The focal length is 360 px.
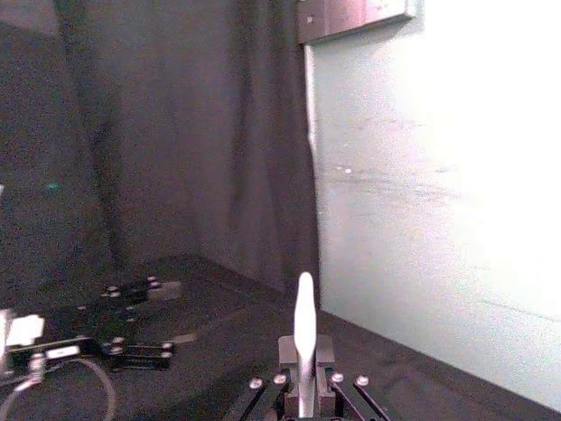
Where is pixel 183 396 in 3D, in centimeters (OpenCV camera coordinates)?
(-11.0, 21.2, 40.1)

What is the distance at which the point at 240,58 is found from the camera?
31.47 inches

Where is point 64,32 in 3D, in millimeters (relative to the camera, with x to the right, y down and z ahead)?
(-391, -323, 640)

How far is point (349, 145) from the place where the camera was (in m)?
0.82

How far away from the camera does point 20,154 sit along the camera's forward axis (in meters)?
0.64

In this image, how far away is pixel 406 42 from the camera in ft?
2.22

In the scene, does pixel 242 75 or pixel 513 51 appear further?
pixel 242 75

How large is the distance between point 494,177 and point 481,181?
2.3 centimetres

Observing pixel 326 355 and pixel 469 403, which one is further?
pixel 469 403

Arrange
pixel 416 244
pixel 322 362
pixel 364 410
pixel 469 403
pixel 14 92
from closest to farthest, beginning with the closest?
pixel 364 410
pixel 322 362
pixel 469 403
pixel 14 92
pixel 416 244

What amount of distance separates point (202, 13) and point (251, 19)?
0.354ft

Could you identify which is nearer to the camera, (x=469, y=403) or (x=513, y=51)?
(x=469, y=403)

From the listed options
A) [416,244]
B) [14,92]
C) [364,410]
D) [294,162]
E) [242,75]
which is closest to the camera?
[364,410]

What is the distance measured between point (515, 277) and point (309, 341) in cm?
62.8

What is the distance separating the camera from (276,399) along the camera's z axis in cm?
11.8

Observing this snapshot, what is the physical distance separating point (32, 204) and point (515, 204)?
869mm

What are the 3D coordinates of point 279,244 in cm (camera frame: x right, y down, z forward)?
(-0.2, 8.8, 91.9)

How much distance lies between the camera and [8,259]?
66.2 centimetres

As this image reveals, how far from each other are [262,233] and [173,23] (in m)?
0.51

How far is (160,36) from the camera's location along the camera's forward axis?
72.4cm

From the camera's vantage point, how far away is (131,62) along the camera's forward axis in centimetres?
70.8

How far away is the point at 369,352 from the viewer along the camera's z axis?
17.65 inches

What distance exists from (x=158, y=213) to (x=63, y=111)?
27.5 cm
